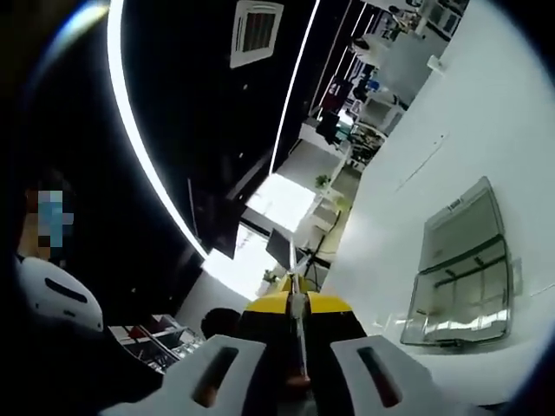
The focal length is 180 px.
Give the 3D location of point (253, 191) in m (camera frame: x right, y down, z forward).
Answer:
(-1.138, -0.576, 5.280)

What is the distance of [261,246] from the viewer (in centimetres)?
444.6

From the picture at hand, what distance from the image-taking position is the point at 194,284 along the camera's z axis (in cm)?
381.0

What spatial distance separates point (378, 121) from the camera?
1873 millimetres

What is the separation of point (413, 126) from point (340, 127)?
352.2 centimetres

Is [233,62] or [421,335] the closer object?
[421,335]

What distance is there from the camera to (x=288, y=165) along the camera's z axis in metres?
5.680

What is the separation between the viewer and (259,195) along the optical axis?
17.394 ft

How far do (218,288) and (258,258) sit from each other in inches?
49.62

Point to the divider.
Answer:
(294, 284)

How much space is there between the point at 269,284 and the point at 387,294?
256.4cm

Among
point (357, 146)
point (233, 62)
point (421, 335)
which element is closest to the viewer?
point (421, 335)

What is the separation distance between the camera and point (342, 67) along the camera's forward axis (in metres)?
4.140

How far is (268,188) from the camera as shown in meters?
5.413

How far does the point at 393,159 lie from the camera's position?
2.452ft

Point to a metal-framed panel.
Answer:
[464, 265]

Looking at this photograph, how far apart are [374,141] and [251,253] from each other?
397.5cm

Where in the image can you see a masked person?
(43,286)

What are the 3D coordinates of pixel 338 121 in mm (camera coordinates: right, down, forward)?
(1064, -2046, 3759)

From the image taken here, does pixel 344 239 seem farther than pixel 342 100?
No
